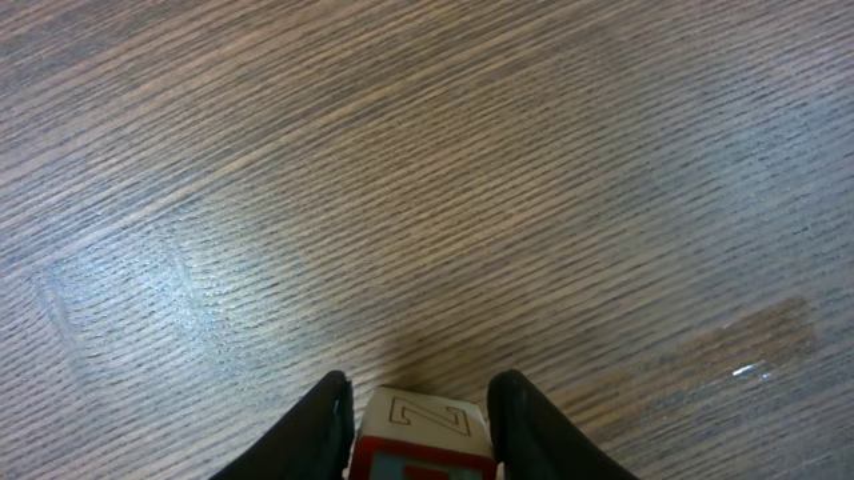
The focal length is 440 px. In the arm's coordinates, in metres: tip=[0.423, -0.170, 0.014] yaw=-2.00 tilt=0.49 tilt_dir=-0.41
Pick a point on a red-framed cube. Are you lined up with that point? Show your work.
Red-framed cube: pixel (423, 434)
Spot straight below the gripper: (424, 394)
Gap right in the picture ≈ 0.001 m
Gap up in the picture ≈ -0.004 m
Picture right, in the arm's axes = (cos(yaw), sin(yaw)) = (cos(-2.00), sin(-2.00)) = (-0.416, -0.909)
Picture up, in the arm's axes = (-sin(yaw), cos(yaw)) = (0.909, -0.416)
Move = gap right * picture right + gap up * picture up = 0.001 * (-0.416, -0.909) + (-0.004) * (0.909, -0.416) = (-0.004, 0.001) m
New position = tip + move = (0.423, -0.170) + (-0.004, 0.001) = (0.419, -0.169) m
Distance to move = sqrt((-0.004)^2 + 0.001^2) = 0.004 m
Lined up (within 0.02 m)? 0.004 < 0.02, so yes
